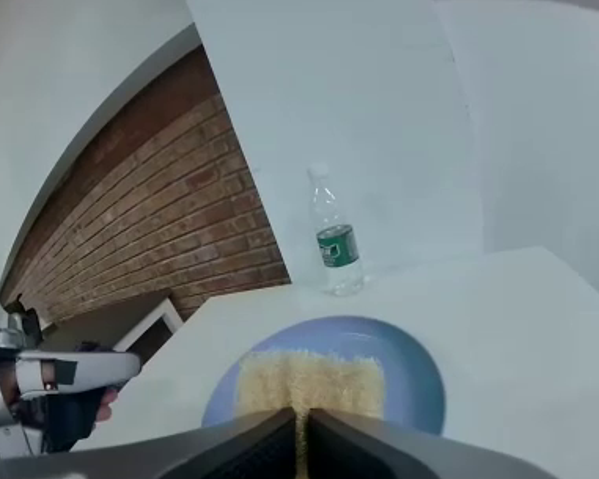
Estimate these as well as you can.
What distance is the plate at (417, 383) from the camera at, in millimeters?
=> 185 mm
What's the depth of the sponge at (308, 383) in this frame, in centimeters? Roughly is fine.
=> 10 cm
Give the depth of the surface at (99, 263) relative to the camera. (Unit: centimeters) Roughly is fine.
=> 98 cm
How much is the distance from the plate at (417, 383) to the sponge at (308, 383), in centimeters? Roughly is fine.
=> 15 cm
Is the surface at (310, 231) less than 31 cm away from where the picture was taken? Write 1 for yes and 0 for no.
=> 0
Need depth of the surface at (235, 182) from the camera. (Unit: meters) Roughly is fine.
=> 0.70 m
